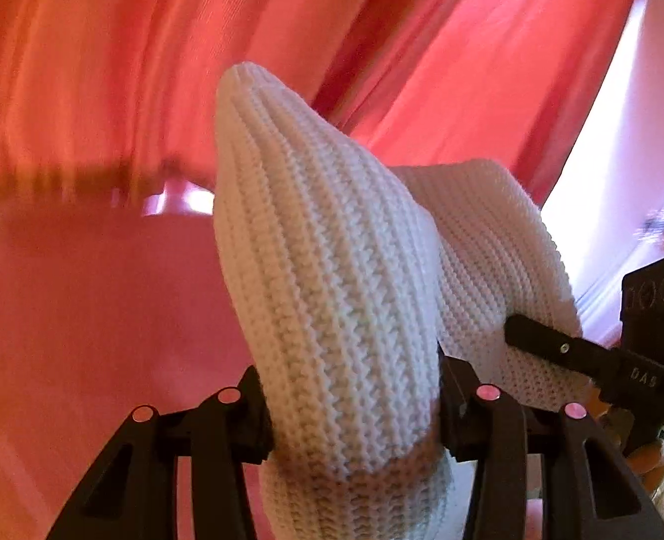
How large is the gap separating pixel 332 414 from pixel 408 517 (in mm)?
48

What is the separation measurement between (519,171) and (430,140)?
349 millimetres

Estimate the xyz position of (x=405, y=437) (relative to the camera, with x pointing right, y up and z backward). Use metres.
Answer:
(0.020, -0.047, -0.075)

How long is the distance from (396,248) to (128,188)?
1.794 feet

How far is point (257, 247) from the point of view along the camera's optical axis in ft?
0.281

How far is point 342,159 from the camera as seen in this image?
0.303 ft

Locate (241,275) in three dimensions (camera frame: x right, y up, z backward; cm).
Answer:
(-2.7, -0.2, -8.8)

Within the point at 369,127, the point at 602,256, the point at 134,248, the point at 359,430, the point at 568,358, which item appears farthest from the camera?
the point at 602,256

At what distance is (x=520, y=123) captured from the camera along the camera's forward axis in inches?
25.50

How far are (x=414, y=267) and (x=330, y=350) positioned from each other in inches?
1.38

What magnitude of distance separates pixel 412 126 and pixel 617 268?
1.242m

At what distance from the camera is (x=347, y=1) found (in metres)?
0.314

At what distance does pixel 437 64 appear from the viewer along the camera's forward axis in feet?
1.697

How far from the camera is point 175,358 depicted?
12.99 inches

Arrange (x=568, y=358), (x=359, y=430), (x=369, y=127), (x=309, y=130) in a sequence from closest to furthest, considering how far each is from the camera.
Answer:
(x=359, y=430), (x=309, y=130), (x=568, y=358), (x=369, y=127)

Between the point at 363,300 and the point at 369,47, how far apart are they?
19.90 inches

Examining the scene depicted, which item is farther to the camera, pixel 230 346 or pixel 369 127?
pixel 369 127

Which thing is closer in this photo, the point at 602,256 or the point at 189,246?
the point at 189,246

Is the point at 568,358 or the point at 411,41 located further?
the point at 411,41

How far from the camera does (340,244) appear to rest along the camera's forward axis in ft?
0.269

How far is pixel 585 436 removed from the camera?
0.048m

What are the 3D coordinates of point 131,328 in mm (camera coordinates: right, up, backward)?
(-250, -74, -323)

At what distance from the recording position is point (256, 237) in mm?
86
